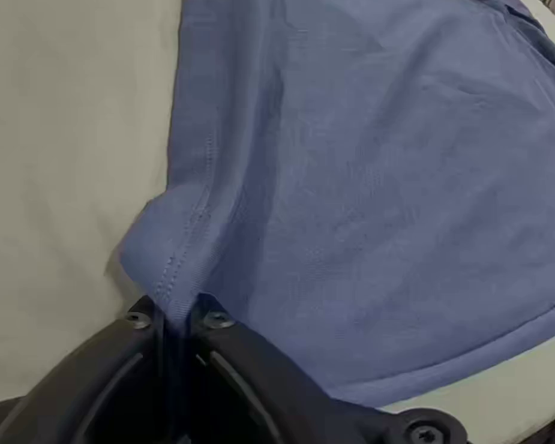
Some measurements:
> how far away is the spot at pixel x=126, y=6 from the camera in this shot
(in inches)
The camera is 7.2 in from the spot at pixel x=126, y=6.
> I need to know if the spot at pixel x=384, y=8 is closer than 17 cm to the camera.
Nope.
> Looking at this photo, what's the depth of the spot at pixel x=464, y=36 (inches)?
About 12.5 in from the camera.
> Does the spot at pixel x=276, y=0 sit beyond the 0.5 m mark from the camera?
Nope.
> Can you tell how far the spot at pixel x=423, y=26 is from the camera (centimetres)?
About 28.9 cm.
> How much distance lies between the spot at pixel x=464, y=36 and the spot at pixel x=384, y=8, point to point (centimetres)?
About 11.2 cm, straight-line.
